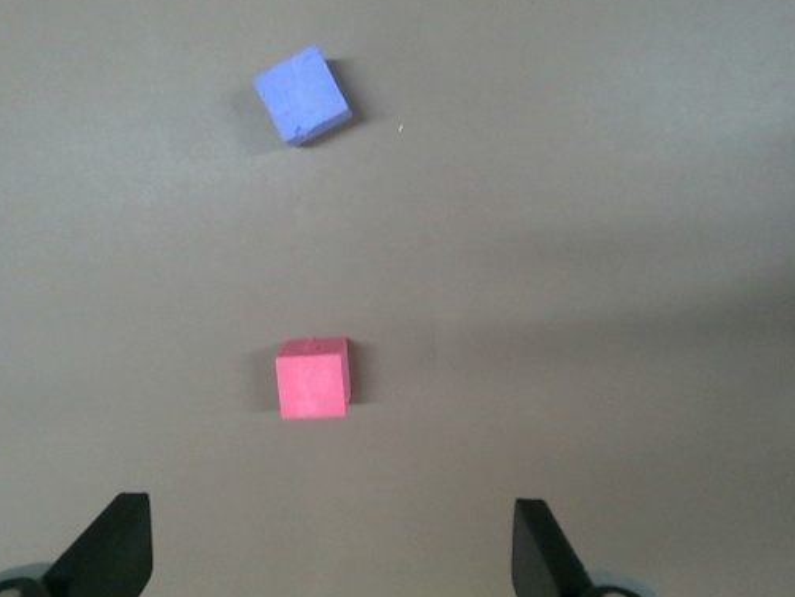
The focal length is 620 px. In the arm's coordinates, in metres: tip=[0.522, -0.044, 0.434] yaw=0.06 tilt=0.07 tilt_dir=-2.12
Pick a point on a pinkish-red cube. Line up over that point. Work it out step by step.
Pinkish-red cube: pixel (311, 365)
Where the gripper would land: (378, 300)
Error right in the picture ~ -0.059 m
Error up in the picture ~ -0.052 m
Picture right, in the arm's axes = (cos(yaw), sin(yaw)) = (cos(0.06), sin(0.06)) = (0.998, 0.060)
Picture up, in the arm's axes = (-sin(yaw), cos(yaw)) = (-0.060, 0.998)
Move = error right * picture right + error up * picture up = -0.059 * (0.998, 0.060) + (-0.052) * (-0.060, 0.998) = (-0.056, -0.055) m
New position = tip + move = (0.522, -0.044) + (-0.056, -0.055) = (0.466, -0.099) m
Length of the move = sqrt((-0.056)**2 + (-0.055)**2) = 0.078 m
Lined up to begin with (within 0.02 m)? 0.078 >= 0.02, so no
